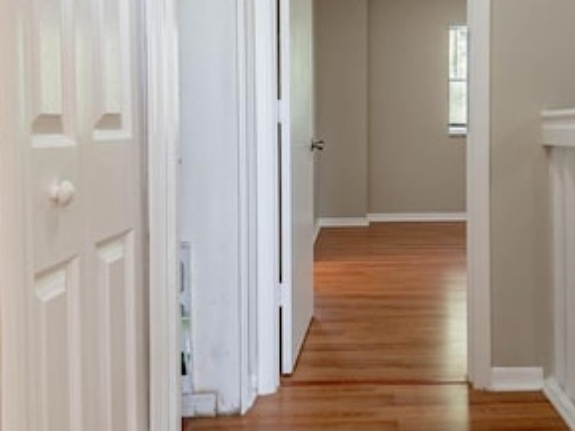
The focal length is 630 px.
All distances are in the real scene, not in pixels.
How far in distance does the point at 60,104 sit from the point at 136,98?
1.10ft

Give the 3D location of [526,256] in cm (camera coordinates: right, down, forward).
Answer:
(94, 16, 239)

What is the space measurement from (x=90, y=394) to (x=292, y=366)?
1.56 m

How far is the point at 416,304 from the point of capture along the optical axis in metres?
3.57

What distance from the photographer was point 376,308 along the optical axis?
3520mm

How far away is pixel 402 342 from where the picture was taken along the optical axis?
9.71ft

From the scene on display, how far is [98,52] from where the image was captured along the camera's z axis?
1143 millimetres

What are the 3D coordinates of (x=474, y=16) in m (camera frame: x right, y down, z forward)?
(0.73, -0.77, 2.29)

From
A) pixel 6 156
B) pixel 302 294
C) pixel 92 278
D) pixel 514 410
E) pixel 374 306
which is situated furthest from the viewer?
pixel 374 306

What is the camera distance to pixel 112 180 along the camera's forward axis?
4.05 ft

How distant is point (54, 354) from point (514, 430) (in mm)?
1635

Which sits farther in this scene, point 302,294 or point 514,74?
point 302,294

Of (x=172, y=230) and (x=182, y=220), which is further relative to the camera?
(x=182, y=220)

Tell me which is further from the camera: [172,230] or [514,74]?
[514,74]

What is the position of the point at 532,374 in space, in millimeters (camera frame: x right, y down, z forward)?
(963, 618, 2430)

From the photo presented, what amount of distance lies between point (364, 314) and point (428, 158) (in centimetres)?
340

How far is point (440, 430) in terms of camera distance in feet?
7.05

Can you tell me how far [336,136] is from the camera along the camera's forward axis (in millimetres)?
6260

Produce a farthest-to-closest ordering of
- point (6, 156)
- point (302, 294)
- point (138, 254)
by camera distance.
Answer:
point (302, 294), point (138, 254), point (6, 156)

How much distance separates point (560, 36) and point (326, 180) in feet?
13.5

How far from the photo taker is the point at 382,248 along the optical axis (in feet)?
16.9

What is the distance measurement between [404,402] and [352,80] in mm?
4341

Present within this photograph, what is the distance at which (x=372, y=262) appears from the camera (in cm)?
466
